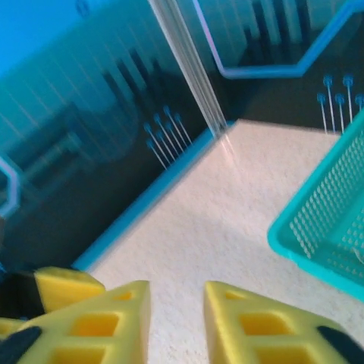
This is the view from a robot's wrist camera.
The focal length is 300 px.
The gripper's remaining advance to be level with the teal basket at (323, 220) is 31 centimetres.
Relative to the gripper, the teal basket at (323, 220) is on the right.
